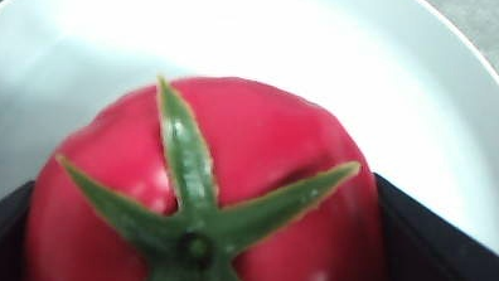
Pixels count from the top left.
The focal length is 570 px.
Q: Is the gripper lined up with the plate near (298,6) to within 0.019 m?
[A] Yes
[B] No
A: B
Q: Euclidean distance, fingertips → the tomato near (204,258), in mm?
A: 21 mm
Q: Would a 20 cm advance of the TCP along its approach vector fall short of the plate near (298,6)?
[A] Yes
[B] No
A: B
